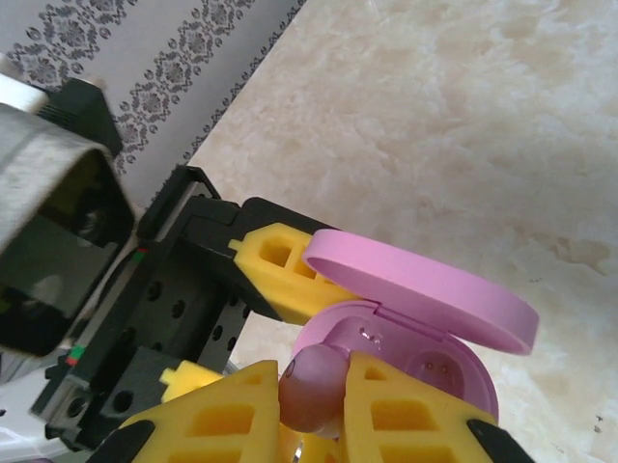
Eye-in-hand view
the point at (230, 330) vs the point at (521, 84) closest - The point at (230, 330).
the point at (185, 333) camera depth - 14.2 cm.
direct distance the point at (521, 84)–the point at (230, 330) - 41.2 cm.
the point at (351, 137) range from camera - 47.8 cm.
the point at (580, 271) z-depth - 31.9 cm.
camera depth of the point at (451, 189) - 39.6 cm.
